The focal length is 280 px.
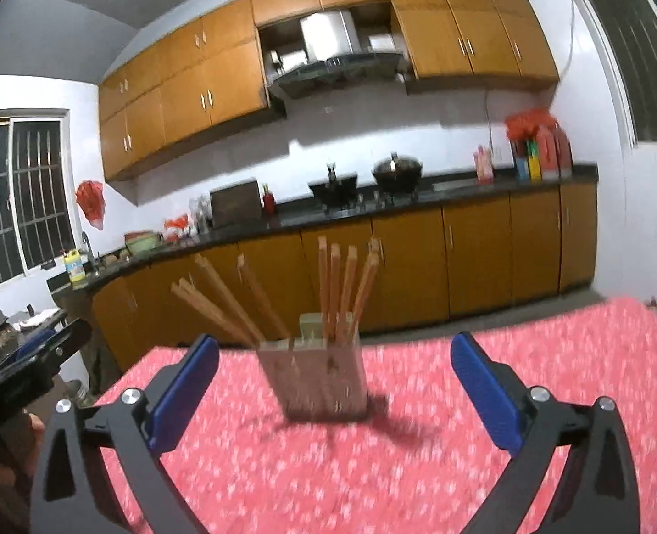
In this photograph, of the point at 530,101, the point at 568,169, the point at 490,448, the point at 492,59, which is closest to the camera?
the point at 490,448

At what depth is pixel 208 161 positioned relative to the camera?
6.596 ft

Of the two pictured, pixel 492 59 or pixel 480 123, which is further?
pixel 480 123

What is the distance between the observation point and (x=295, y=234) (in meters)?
1.491

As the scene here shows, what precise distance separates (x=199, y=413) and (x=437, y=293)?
1.379 m

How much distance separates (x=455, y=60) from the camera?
1.238 meters

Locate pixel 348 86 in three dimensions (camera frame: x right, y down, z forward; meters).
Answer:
(0.136, -1.262, 1.685)

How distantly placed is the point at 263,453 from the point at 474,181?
6.596ft

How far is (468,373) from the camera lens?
0.093m

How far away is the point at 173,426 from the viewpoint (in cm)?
6.8

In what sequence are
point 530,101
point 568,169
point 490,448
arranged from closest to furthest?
point 490,448, point 568,169, point 530,101

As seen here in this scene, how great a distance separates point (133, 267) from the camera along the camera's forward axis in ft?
5.086

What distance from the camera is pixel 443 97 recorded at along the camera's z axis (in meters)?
1.633

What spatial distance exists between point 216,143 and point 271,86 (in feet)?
2.494

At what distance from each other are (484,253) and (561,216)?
59.2cm

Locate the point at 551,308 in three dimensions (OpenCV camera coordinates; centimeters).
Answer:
(138.7, 27.5, 134.5)

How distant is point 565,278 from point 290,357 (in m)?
1.869

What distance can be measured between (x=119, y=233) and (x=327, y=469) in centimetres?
257.2

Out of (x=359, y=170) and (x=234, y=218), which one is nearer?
(x=359, y=170)

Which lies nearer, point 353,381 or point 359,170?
point 353,381

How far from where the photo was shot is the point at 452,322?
157.0 cm

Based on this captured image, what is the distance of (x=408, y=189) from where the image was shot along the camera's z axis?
62.73 inches

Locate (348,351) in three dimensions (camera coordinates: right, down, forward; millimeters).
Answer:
(23, 97, 311)
